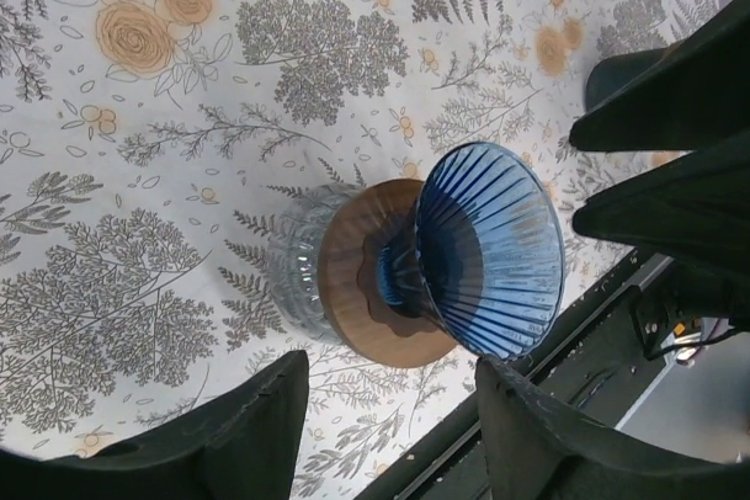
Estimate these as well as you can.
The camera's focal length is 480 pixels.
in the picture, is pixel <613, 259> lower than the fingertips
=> No.
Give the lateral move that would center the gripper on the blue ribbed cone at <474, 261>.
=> 4.4cm right.
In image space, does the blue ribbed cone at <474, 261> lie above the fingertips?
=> Yes.
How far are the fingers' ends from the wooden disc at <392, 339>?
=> 9.8cm.
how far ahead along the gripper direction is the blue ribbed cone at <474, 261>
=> 10.4cm.
